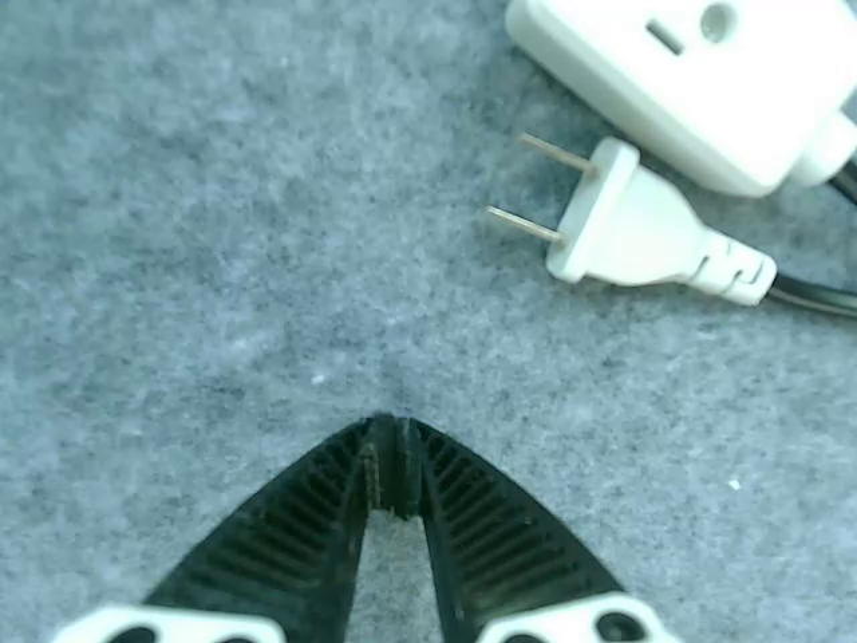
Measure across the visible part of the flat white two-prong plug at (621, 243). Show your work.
Actual span ~ 2.0 cm
Opposite edges: (594, 278), (670, 183)
Span in the image = sqrt((670 - 594)**2 + (278 - 183)**2) = 122 px
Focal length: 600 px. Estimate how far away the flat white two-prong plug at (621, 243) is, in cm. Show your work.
Distance from the camera = focal length * actual span / span in the image = 600 * 2.0 / 122 = 9.8 cm
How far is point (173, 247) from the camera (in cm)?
11.0
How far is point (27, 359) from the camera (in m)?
0.115
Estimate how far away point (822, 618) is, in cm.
13.3
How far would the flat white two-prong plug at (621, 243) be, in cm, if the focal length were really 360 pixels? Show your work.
Distance from the camera = focal length * actual span / span in the image = 360 * 2.0 / 122 = 5.9 cm
